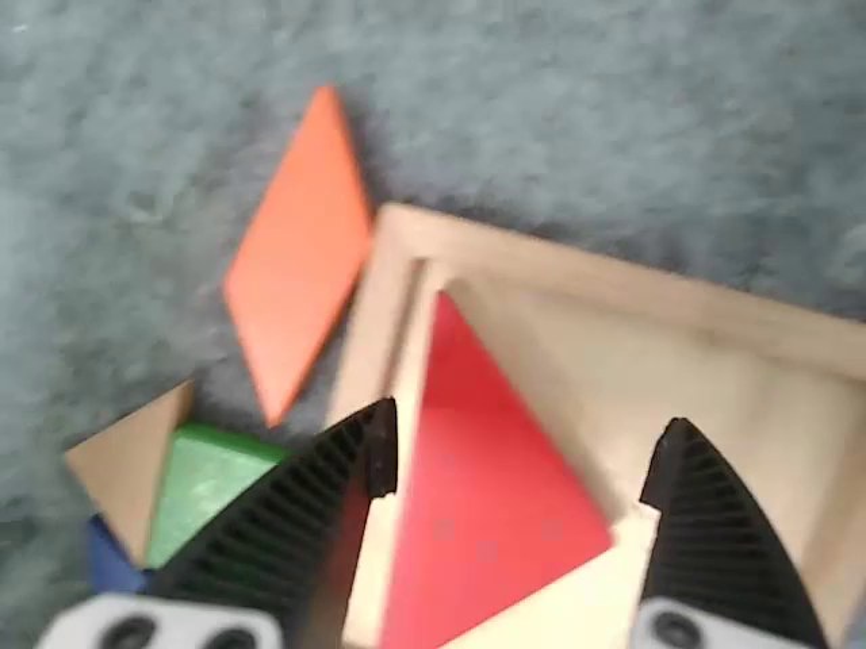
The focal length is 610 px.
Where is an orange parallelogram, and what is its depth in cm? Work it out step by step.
Location: (299, 258)
Opposite edges: (247, 230), (356, 282)
Apparent size = sqrt((356 - 247)^2 + (282 - 230)^2) = 121 px
Physical size: about 2.7 cm
Depth = focal length * physical size / apparent size = 610 * 2.7 / 121 = 13.6 cm
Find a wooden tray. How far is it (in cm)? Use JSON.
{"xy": [541, 265], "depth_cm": 13.0}
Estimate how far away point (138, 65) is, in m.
0.14
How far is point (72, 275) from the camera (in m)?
0.15
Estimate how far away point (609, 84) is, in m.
0.13
